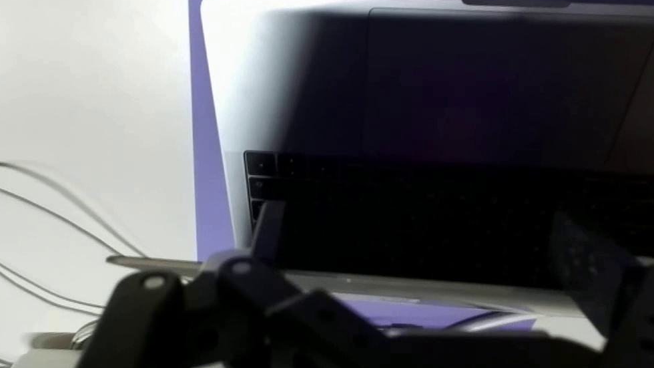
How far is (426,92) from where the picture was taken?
0.269 m

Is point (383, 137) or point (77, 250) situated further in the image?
point (77, 250)

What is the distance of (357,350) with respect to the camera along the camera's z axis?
83mm

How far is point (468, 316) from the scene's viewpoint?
1.194 ft

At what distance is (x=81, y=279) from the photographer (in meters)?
0.401

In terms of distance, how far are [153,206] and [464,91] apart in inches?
8.75

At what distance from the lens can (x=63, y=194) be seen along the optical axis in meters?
0.346

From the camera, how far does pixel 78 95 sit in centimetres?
29.6

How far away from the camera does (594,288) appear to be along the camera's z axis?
0.441 feet

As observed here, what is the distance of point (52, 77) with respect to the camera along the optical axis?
0.290 m

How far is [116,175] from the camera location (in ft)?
1.086

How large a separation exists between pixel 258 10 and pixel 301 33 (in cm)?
2.5

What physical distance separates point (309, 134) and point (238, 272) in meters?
0.186

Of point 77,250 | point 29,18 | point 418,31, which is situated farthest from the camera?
point 77,250

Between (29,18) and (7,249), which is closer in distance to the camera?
(29,18)

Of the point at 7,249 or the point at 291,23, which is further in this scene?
the point at 7,249

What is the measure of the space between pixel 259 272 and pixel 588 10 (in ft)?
0.705

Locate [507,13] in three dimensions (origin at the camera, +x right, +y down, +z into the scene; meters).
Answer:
(0.089, -0.085, 0.239)

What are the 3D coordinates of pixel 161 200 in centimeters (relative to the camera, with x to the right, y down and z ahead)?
(-11.5, 1.1, 34.0)

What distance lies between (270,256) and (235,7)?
0.165 m

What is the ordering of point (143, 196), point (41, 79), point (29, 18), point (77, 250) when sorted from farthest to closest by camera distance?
1. point (77, 250)
2. point (143, 196)
3. point (41, 79)
4. point (29, 18)

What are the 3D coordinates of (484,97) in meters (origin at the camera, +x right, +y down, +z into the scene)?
(0.087, -0.048, 0.268)

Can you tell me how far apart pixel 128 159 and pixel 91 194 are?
4.6 cm
